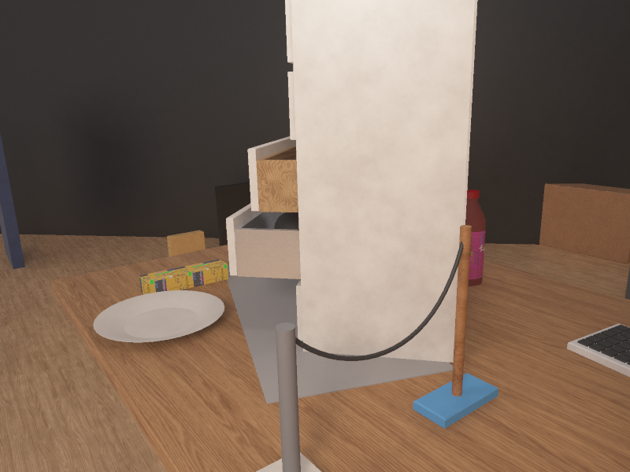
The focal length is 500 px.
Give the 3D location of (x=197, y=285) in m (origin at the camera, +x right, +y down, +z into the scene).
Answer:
(-0.255, 0.106, 1.090)

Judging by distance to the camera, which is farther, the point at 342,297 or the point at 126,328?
the point at 126,328

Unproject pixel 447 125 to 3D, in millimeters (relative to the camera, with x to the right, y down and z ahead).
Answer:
(175, -146, 666)

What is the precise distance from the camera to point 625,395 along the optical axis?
2.176 ft

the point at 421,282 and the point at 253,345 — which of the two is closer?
the point at 421,282

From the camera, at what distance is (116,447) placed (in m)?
1.678

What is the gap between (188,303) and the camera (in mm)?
982

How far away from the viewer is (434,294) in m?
0.731

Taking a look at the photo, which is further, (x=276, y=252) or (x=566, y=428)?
(x=276, y=252)

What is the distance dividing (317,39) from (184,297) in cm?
56.8

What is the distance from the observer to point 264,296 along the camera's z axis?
1023 mm

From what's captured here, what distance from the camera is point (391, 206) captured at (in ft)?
2.328

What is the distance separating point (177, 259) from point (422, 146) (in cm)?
80.3

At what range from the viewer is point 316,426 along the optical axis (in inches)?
24.26

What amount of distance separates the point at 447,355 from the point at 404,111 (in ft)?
1.192

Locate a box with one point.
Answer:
(184, 277)

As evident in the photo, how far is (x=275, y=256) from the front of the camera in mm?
783

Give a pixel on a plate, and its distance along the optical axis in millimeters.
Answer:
[158, 316], 937 millimeters

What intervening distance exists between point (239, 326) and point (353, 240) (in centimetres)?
29.3
